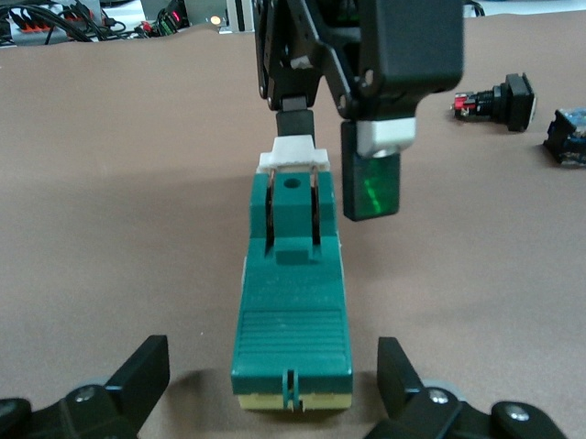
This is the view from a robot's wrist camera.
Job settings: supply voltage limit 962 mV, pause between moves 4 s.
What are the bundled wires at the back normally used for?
They carry electrical power or signals between devices.

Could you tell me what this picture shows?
A black robotic gripper is positioned at the white end of a teal electrical-looking device on a brown surface, with small dark components and wiring in the background.

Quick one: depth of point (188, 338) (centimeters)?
Depth: 16.7 cm.

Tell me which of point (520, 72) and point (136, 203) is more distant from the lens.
Point (520, 72) is the more distant one.

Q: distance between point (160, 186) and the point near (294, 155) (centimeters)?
Best guess: 12.5 cm.

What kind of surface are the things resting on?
A plain brown tabletop

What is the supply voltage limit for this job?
962 mV

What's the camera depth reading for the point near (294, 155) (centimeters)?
It's about 19.3 cm away.

